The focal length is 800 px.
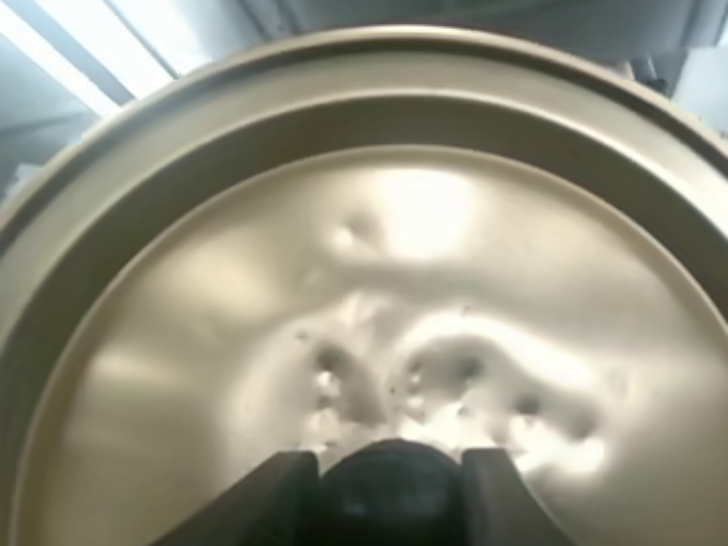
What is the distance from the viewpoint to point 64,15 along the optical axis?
5.748ft

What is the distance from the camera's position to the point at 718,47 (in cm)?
261.4

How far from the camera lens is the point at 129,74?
2.000m

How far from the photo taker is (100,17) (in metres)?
1.778

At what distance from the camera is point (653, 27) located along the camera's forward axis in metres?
2.271

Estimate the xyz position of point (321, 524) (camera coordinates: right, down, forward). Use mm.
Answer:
(-6, 38, 119)

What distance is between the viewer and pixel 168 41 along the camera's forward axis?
7.417ft

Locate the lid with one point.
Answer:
(433, 229)

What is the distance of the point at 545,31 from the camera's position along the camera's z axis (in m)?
2.256

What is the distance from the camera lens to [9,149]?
2687 mm
